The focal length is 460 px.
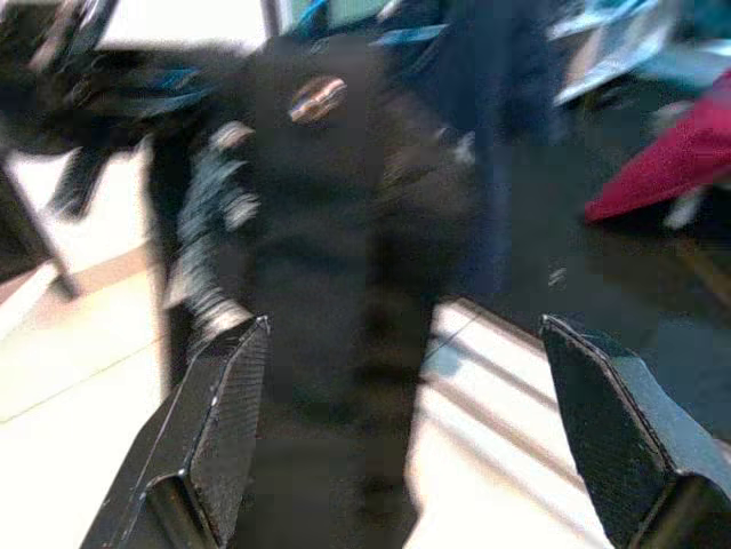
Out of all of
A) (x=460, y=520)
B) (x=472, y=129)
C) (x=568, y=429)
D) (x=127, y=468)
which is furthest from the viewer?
(x=460, y=520)

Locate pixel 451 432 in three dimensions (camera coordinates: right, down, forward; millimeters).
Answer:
(168, 318, 907)

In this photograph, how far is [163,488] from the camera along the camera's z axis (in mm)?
66

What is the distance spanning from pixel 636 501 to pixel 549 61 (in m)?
0.558

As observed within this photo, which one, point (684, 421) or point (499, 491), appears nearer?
point (684, 421)

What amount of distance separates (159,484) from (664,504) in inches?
2.87

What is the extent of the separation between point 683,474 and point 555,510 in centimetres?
88.9

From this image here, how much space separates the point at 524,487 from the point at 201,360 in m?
0.896

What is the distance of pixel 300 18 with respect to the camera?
520 mm

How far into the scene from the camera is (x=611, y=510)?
0.079 meters

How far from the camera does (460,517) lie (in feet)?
2.659

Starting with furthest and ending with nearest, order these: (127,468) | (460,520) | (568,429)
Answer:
(460,520), (568,429), (127,468)

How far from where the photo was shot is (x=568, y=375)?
0.097m

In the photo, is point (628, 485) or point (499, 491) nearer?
point (628, 485)

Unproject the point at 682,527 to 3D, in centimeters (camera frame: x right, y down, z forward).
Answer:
(4.6, 3.7, 6.8)

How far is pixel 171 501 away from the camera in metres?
0.067

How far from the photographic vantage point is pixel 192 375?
3.32 inches

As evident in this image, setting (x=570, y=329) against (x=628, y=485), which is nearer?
(x=628, y=485)

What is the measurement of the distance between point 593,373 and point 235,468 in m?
0.067

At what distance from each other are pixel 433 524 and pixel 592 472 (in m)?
0.826

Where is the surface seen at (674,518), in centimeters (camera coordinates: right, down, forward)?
(4.5, 3.6, 6.8)

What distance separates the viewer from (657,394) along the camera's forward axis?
0.253 ft

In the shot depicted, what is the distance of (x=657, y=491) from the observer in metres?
0.068
